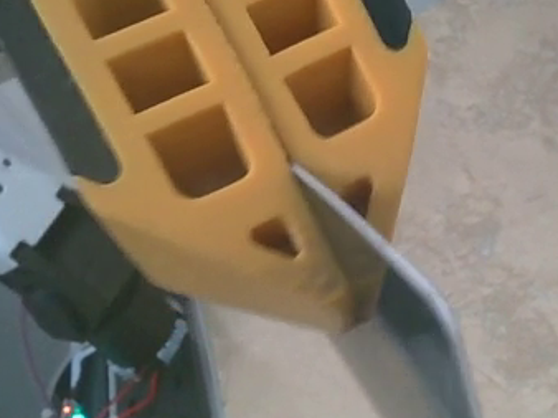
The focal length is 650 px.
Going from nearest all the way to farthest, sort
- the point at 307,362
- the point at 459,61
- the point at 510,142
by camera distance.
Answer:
the point at 307,362, the point at 510,142, the point at 459,61

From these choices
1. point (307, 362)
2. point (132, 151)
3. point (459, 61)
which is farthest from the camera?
point (459, 61)

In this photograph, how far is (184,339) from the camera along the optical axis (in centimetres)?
50.8

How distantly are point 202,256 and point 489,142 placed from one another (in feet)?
1.507

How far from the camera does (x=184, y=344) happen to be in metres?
0.506

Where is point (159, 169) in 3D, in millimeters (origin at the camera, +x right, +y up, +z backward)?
(-15, 5, -85)

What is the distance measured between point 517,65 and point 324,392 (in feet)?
1.086

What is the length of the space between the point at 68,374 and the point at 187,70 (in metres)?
0.523

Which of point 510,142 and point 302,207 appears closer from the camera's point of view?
point 302,207

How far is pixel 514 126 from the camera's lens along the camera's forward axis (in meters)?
0.504

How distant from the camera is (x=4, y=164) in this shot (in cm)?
41.5

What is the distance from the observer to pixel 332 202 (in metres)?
0.077

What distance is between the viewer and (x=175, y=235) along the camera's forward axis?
85mm

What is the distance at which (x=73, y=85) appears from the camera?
0.278 feet

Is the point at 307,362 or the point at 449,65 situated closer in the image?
the point at 307,362

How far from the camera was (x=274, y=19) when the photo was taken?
0.301 feet

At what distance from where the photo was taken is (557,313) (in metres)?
0.379

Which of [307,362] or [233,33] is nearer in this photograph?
[233,33]

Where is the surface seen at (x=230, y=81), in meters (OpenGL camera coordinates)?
(-0.006, 0.017, -0.086)

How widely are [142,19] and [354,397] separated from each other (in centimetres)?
35.2

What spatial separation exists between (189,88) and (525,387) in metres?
0.326

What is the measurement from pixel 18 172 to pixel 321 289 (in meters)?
0.373

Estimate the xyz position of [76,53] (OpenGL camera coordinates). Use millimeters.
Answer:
(-25, 20, -84)
